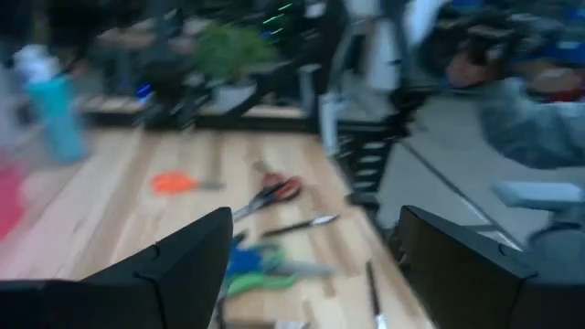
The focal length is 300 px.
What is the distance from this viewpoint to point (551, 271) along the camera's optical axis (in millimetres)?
61

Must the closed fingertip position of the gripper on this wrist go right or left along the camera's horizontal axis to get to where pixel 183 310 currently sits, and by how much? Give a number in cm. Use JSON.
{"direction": "left", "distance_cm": 3.6}

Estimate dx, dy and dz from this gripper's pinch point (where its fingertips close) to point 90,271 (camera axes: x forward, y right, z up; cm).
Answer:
(23.5, -25.0, -10.3)

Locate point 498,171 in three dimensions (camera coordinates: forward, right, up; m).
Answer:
(2.823, 1.961, -0.032)

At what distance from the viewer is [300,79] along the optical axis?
2.309 ft

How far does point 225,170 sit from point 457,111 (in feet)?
15.61

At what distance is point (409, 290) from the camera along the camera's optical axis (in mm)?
374

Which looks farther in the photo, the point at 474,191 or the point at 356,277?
the point at 474,191

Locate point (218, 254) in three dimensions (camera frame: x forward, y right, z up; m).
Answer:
(0.090, -0.023, -0.026)

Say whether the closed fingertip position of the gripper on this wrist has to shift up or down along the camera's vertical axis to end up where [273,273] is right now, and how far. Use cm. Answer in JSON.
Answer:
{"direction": "down", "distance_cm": 11.1}

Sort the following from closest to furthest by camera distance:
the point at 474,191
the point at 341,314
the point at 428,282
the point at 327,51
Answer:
the point at 428,282 → the point at 341,314 → the point at 327,51 → the point at 474,191

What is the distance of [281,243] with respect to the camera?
0.42 meters

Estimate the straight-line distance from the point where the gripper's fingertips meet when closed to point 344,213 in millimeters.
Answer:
401

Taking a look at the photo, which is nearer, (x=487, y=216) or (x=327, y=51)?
(x=327, y=51)

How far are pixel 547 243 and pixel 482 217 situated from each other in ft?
5.95

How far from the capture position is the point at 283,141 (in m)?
0.73

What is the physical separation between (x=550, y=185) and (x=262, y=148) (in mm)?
852

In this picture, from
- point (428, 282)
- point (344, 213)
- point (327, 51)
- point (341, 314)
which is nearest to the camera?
point (428, 282)

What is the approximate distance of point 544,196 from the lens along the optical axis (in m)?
0.81

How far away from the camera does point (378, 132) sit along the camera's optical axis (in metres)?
0.80

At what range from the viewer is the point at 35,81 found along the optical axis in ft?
1.53

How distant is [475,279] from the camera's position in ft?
0.23

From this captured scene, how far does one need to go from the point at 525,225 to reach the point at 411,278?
2.30 metres

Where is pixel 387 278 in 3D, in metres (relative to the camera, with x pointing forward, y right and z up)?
(0.386, 0.121, -0.144)

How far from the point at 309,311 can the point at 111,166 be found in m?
0.44

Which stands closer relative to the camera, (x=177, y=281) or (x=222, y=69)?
(x=177, y=281)

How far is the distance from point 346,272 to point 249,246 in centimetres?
13.4
